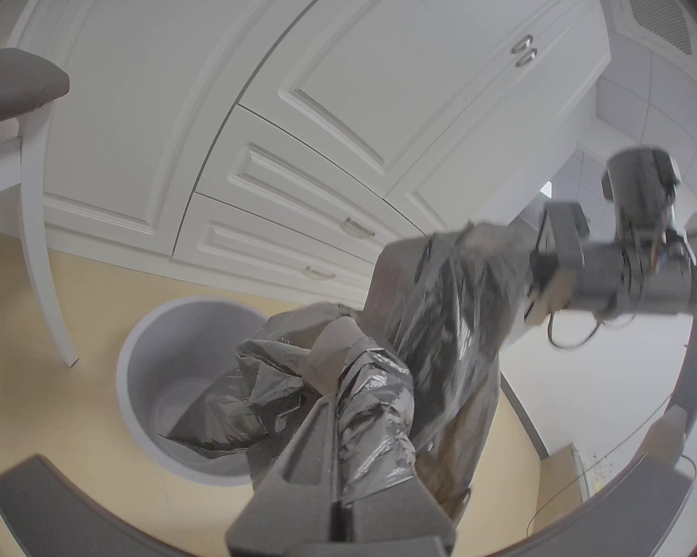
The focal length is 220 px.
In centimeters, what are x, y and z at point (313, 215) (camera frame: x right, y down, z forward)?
(-8.4, -15.3, 51.9)

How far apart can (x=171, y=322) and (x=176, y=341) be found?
5.2 centimetres

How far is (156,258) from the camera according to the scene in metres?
0.420

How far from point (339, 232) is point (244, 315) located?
363 millimetres

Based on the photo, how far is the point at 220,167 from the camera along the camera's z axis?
352mm

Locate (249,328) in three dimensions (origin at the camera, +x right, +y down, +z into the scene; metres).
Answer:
(-0.150, 0.075, 0.310)

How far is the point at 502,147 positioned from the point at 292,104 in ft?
2.107

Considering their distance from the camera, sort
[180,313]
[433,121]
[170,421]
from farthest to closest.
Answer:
[433,121] > [170,421] > [180,313]

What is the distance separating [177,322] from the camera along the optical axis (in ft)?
0.772

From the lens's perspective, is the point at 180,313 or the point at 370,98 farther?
the point at 370,98

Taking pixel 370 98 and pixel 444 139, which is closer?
pixel 370 98

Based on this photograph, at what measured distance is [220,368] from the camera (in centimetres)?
34.5

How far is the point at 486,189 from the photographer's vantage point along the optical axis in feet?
2.236

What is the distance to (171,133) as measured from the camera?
268 mm

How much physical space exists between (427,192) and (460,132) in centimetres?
19.1

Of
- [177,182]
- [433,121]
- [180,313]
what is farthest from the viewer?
[433,121]

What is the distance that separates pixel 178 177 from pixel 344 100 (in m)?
0.344

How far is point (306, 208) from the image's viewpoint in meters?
0.497

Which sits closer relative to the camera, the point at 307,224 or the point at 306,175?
the point at 306,175

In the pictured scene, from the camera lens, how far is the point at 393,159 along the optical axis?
1.587 ft

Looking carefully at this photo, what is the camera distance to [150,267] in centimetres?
42.8

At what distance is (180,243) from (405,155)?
0.565 metres

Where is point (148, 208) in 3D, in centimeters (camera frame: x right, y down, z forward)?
(-40.0, -14.6, 33.4)
